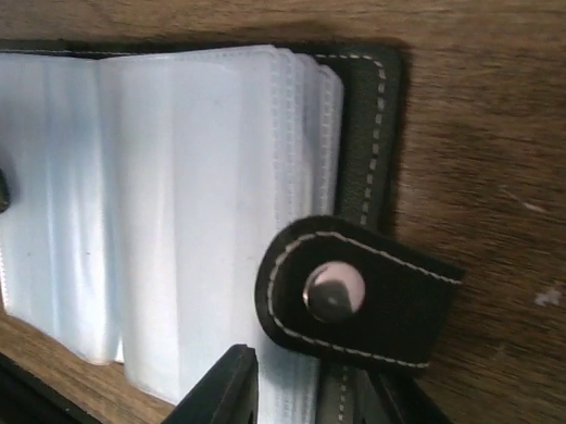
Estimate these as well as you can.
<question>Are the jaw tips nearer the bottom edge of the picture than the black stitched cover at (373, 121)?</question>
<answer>Yes.</answer>
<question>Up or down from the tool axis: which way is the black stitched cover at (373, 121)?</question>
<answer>The gripper should go up.</answer>
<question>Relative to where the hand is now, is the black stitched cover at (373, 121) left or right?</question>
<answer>My answer: right.</answer>
